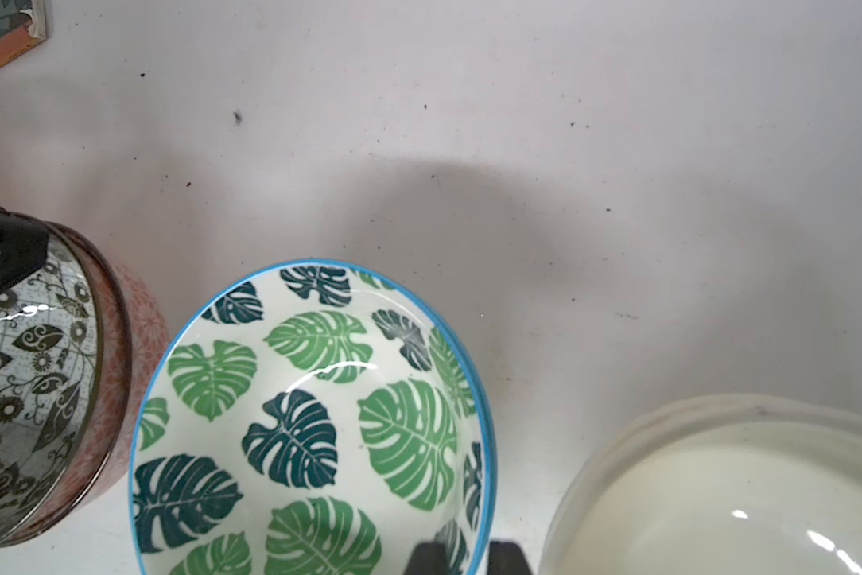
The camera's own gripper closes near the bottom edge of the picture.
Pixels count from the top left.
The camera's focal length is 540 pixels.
Must the end effector translate rightward to align with the green leaf bowl at [316, 426]?
a. Yes
b. No
-> b.
How far must you still advance to be level with the green leaf bowl at [316, 426]?
a. 2.9 centimetres
b. 10.0 centimetres
c. 5.4 centimetres
-> b.
